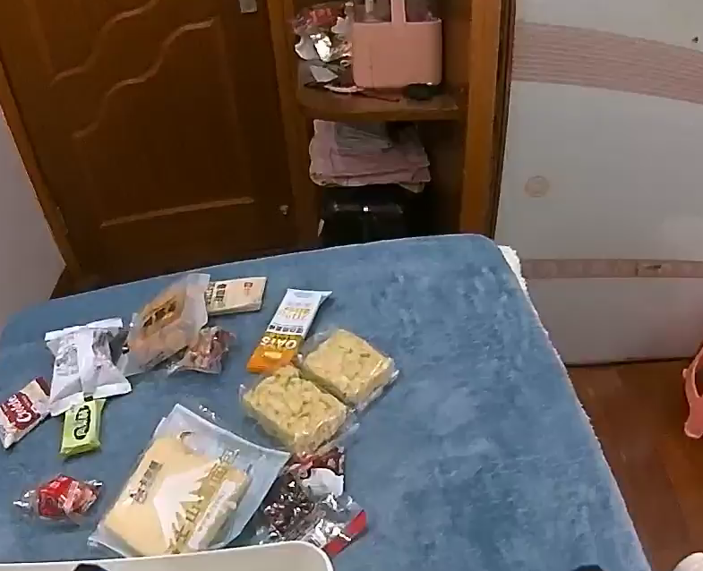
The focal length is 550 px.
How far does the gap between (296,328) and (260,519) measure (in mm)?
213

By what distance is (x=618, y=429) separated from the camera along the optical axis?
4.125ft

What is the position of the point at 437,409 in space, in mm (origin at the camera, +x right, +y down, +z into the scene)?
(82, 116, 503)

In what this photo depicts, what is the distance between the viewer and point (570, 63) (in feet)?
2.900

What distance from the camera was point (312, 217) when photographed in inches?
70.83

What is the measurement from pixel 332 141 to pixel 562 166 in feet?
1.970

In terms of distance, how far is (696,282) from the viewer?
4.055ft

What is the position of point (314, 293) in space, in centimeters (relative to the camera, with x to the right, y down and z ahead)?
(-4.1, 0.8, 61.7)

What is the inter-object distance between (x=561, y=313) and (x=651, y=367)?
40.0 cm

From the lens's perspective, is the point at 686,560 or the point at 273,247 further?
the point at 273,247

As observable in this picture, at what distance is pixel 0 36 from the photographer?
127.3 centimetres

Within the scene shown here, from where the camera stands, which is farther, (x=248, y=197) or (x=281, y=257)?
(x=248, y=197)

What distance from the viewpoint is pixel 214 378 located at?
55.1 centimetres

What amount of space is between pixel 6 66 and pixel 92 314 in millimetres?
1233

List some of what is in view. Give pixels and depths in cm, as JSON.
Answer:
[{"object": "red wrapped candy", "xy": [59, 495], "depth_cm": 41.6}, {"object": "blue-covered table", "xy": [472, 467], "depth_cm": 45.1}, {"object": "white-red pack", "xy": [18, 411], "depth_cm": 51.5}, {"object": "green bar", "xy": [81, 427], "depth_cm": 49.3}, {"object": "large yellow cracker bag", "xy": [180, 499], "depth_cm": 40.1}]

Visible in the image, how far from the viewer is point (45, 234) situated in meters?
1.666

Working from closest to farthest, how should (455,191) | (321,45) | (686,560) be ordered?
(686,560)
(455,191)
(321,45)

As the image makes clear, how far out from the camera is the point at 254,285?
64.8 cm
